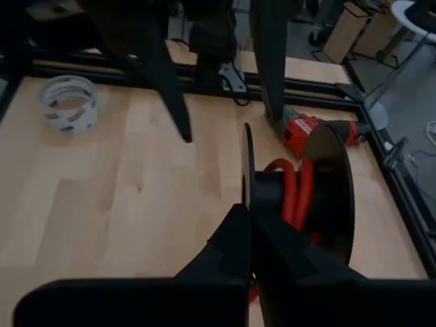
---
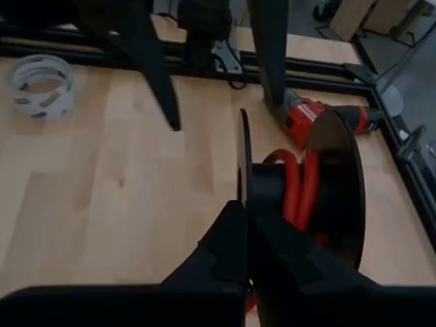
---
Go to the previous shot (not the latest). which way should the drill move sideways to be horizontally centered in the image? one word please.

left

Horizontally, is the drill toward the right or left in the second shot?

right

